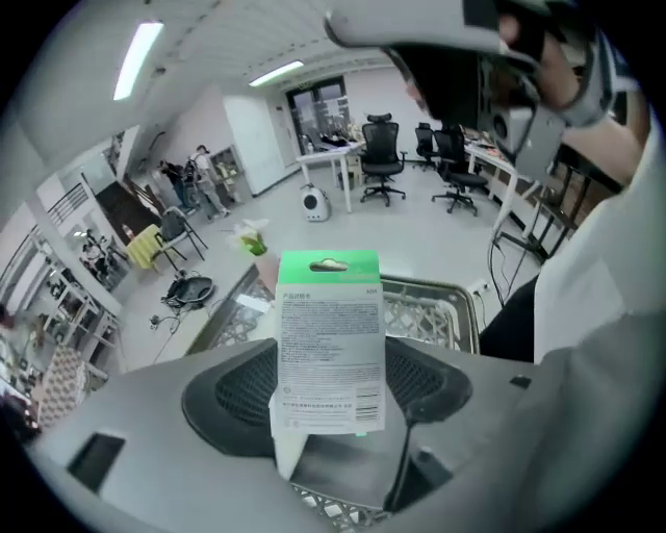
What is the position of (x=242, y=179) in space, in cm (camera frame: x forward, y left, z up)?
(300.8, 198.8, 191.3)

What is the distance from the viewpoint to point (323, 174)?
3.656 metres

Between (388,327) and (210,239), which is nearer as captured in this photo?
(388,327)

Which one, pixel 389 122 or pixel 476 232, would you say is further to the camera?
pixel 389 122

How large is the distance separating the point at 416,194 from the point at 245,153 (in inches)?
138.82

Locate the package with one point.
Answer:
[327,344]

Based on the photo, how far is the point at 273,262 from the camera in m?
0.329

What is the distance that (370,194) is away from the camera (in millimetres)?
2140

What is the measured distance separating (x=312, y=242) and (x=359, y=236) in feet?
1.660

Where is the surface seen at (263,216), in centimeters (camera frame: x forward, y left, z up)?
(241.3, 111.6, 80.0)

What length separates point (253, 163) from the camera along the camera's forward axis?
119.35 inches

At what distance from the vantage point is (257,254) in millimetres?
309

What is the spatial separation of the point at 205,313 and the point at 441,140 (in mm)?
3321

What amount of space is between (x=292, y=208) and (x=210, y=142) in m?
2.749

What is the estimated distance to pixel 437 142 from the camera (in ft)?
5.153

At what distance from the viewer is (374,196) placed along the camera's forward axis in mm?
2277

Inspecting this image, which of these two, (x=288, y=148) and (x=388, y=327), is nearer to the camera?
(x=388, y=327)

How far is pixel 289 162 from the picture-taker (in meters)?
4.241
